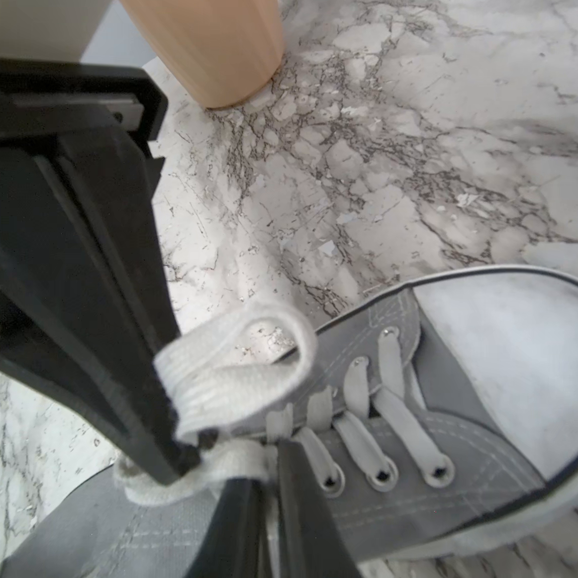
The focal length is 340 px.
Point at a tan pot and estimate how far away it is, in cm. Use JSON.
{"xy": [206, 19], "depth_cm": 26.6}
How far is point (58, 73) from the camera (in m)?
0.09
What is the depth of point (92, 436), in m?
0.21
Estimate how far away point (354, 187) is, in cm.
22.7
